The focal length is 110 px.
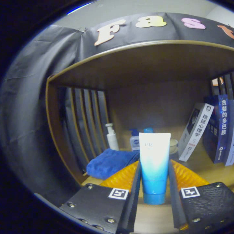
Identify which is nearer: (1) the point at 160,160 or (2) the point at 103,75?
(1) the point at 160,160

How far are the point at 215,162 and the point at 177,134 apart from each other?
0.251m

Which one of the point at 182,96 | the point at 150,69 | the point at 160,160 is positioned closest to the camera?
the point at 160,160

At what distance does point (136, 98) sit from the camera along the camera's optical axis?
0.504m

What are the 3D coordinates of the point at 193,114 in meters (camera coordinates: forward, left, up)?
(0.356, -0.311, 0.015)

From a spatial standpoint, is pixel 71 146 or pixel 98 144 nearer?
pixel 98 144

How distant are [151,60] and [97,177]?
1.350 feet

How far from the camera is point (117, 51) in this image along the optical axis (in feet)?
0.553

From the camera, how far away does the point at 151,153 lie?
0.121 m

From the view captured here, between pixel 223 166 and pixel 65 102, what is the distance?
939mm

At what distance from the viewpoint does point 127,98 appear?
1.712ft

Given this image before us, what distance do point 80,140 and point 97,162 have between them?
0.102 m

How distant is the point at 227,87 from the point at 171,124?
1.050 ft

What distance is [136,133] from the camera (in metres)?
0.463

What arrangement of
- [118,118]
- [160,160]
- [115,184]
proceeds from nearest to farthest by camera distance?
[115,184]
[160,160]
[118,118]

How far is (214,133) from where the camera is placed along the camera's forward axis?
0.755 feet

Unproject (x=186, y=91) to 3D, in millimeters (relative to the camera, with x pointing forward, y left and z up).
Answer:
(400, -309, 143)

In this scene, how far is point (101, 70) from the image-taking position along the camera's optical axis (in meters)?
0.266

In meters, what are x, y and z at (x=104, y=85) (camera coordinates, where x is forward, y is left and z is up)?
(0.442, 0.062, 0.151)

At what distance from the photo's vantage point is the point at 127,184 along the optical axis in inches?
3.15

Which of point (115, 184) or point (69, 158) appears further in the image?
point (69, 158)

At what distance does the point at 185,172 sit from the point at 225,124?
0.846 feet

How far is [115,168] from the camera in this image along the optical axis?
28.8 cm
